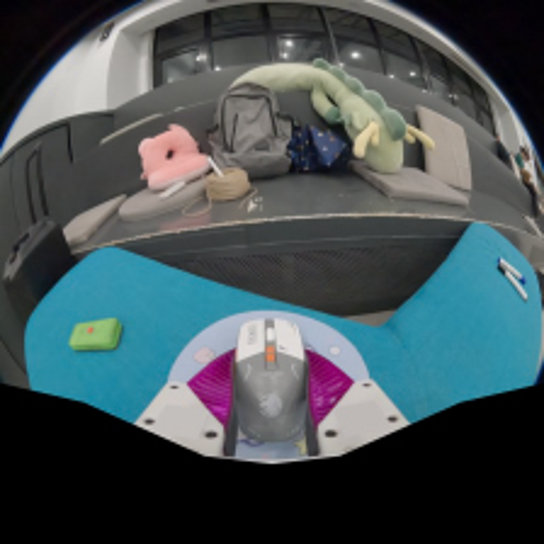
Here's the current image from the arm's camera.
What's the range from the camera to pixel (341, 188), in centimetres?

65.8 centimetres

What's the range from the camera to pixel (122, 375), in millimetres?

187 millimetres

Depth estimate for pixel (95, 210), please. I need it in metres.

0.784 metres

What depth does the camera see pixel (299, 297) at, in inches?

24.5 inches

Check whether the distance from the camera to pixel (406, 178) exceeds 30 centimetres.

Yep

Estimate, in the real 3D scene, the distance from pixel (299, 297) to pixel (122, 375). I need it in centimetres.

51.4 centimetres

